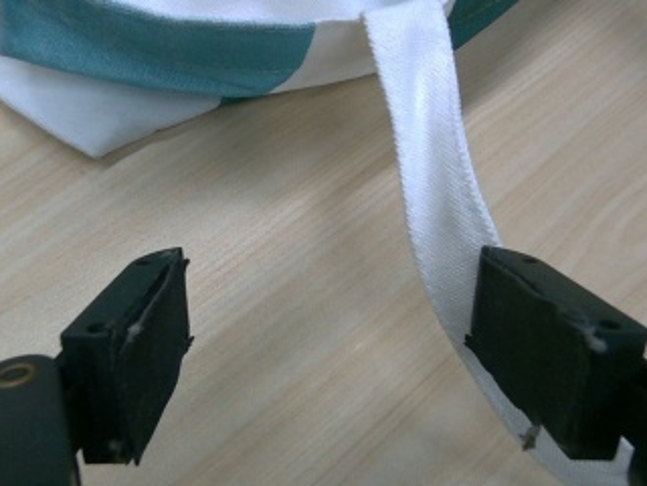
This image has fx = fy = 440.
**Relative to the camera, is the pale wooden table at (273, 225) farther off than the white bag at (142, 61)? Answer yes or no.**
yes

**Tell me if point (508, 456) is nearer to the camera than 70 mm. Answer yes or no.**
no

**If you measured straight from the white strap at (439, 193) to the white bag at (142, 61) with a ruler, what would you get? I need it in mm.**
Around 100 mm.

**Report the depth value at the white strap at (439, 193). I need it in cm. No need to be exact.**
9 cm, roughly.

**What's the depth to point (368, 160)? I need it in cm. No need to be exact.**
I'd say 17 cm.

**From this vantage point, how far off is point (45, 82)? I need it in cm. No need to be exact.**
14 cm.

